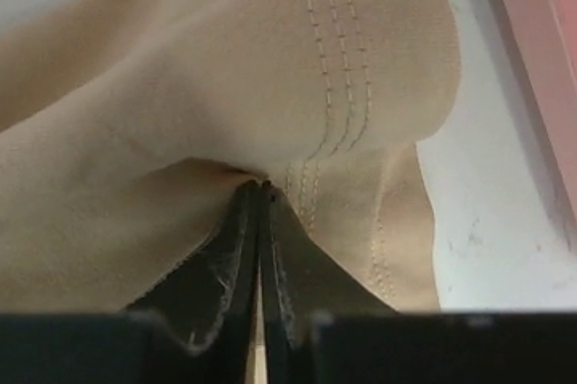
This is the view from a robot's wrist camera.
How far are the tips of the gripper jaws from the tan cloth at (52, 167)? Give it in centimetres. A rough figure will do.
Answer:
5
